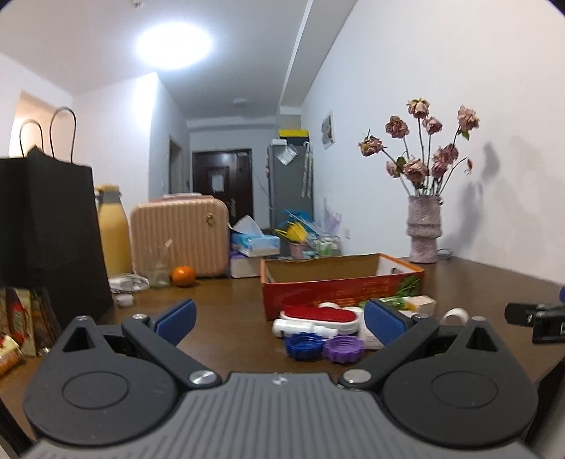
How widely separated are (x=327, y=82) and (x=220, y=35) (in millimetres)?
1207

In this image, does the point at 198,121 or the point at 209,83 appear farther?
the point at 198,121

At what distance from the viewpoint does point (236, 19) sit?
5.876 feet

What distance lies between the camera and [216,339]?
0.382m

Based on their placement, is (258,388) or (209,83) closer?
(258,388)

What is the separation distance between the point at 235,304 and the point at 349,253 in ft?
5.824

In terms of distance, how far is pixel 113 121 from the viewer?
8.146 ft

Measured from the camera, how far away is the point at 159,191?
3023mm

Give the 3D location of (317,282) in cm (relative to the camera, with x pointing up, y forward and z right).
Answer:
(-8.3, 45.8, 6.3)

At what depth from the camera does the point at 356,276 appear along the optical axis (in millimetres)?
687

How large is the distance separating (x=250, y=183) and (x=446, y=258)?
4.360 meters

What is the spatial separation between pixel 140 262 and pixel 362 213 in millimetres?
1595

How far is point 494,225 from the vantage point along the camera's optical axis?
0.678 metres

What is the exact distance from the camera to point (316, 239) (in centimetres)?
247.2

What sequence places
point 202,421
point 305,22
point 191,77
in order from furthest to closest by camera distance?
point 191,77
point 305,22
point 202,421

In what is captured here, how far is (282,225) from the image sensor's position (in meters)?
3.239

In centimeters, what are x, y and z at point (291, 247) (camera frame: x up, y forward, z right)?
(-14.5, 317.0, 11.3)

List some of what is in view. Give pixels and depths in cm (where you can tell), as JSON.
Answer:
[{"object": "yellow flask", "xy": [111, 233], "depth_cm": 69.4}, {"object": "pink case", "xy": [178, 233], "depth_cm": 71.6}, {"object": "blue cap", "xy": [304, 346], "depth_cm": 34.1}, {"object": "black paper bag", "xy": [46, 230]}, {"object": "glass", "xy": [157, 272]}]
